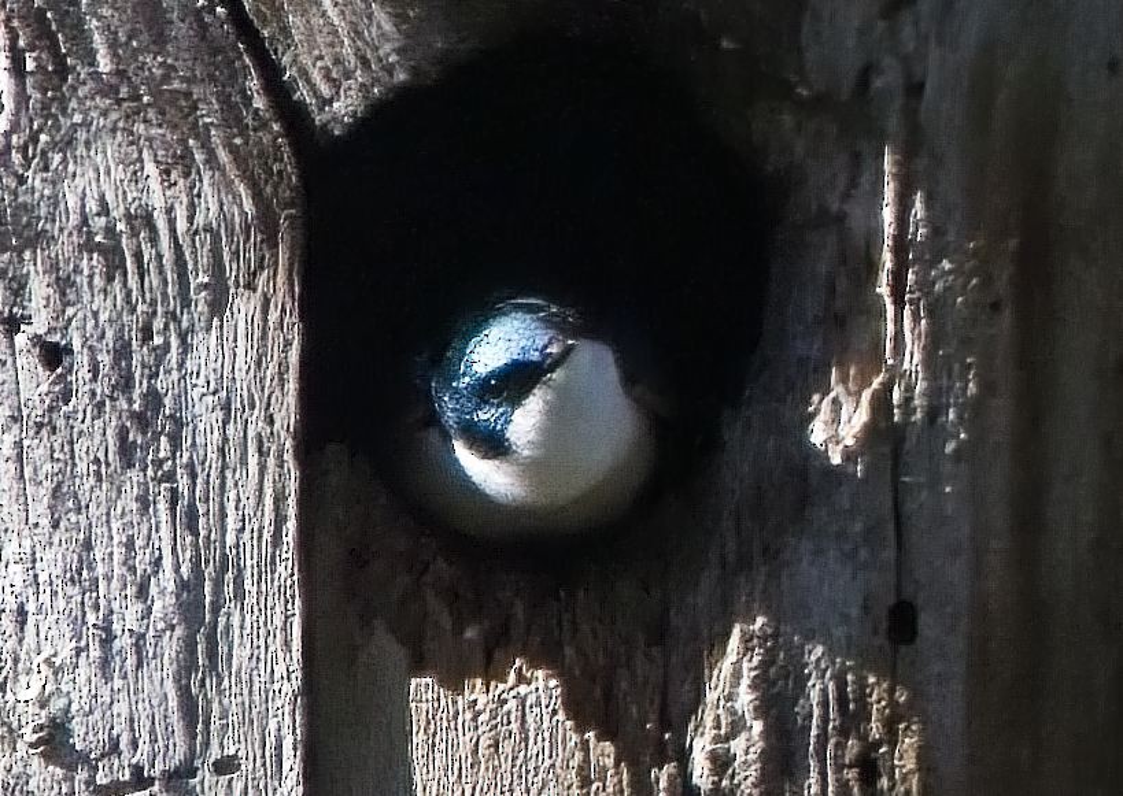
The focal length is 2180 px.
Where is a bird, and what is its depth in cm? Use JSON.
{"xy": [529, 425], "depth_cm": 23.0}
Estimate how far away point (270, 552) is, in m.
0.23
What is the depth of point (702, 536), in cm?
23.1
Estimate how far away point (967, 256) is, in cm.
21.8
